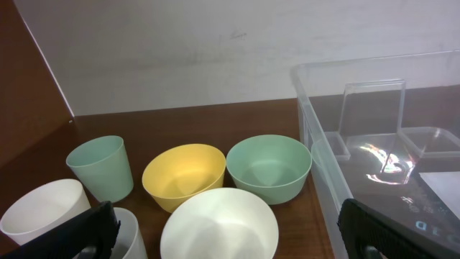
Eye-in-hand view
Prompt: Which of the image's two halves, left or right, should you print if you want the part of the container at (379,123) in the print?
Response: right

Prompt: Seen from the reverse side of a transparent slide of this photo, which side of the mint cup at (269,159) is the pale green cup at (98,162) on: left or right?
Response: right

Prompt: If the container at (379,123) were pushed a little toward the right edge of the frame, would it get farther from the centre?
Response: yes

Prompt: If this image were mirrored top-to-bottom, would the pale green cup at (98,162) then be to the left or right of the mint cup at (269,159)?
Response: left

